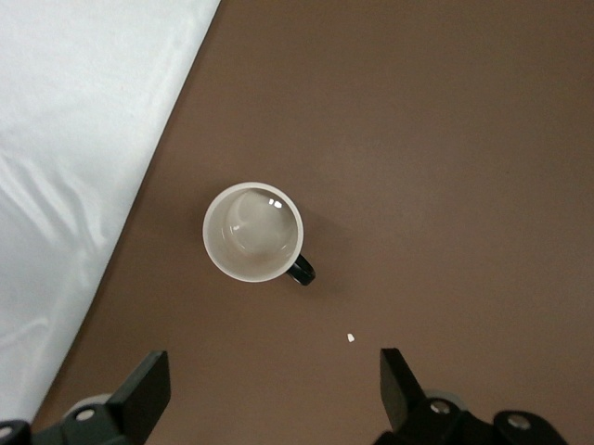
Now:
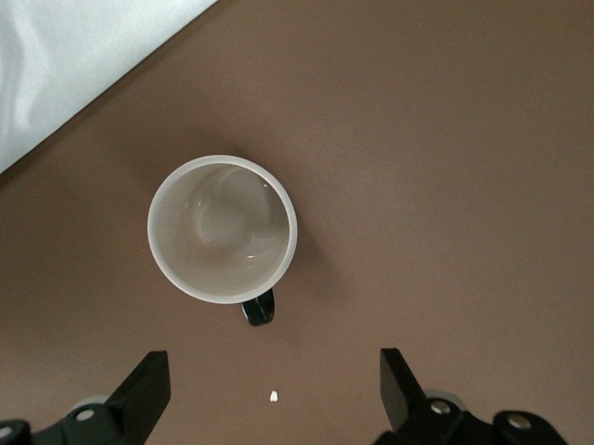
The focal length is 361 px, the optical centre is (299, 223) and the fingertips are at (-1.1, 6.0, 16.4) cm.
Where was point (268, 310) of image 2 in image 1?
[309, 270]
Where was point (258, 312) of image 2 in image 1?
[303, 274]
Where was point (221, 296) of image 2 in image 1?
[268, 274]
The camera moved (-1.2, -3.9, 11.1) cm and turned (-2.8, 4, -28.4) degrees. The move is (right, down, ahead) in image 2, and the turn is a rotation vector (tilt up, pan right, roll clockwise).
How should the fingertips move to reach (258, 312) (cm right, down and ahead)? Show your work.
Same point in image 1: (303, 274)
Lens distortion: small
With the camera's turn undone = (303, 274) rotated by (2.8, -4, 28.4) degrees = (258, 247)
Shift in y = 247 - 312 = -65 px
Pixels from centre = 247 - 223 = 24 px
Depth = (focal length * move down - pixels from centre * move ahead) / shift = (361 * (-3.9) - 24 * 11.1) / (-65) = (-1407.9 - 266.4) / (-65) = -1674.3 / (-65) = 25.8 cm
Right of the camera = (x - centre x) * depth / focal length = (258 - 299) * 25.8 / 361 = -2.9 cm
Down from the camera = (y - centre y) * depth / focal length = (312 - 223) * 25.8 / 361 = 6.4 cm
Offset = (right, down, depth) - fingertips = (-2.9, 6.4, 25.8) - (-1.1, 6.0, 16.4) = (-1.8, 0.4, 9.4) cm
If I closed now, would that point be between the fingertips? no
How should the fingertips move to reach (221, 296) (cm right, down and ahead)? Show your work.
Same point in image 1: (268, 274)
Lens distortion: small
With the camera's turn undone = (268, 274) rotated by (2.8, -4, 28.4) degrees = (227, 230)
Shift in y = 230 - 296 = -66 px
Pixels from centre = 230 - 223 = 7 px
Depth = (focal length * move down - pixels from centre * move ahead) / shift = (361 * (-3.9) - 7 * 11.1) / (-66) = (-1407.9 - 77.7) / (-66) = -1485.6 / (-66) = 22.5 cm
Right of the camera = (x - centre x) * depth / focal length = (221 - 299) * 22.5 / 361 = -4.9 cm
Down from the camera = (y - centre y) * depth / focal length = (296 - 223) * 22.5 / 361 = 4.5 cm
Offset = (right, down, depth) - fingertips = (-4.9, 4.5, 22.5) - (-1.1, 6.0, 16.4) = (-3.8, -1.5, 6.1) cm
If I closed now, would that point be between the fingertips? no
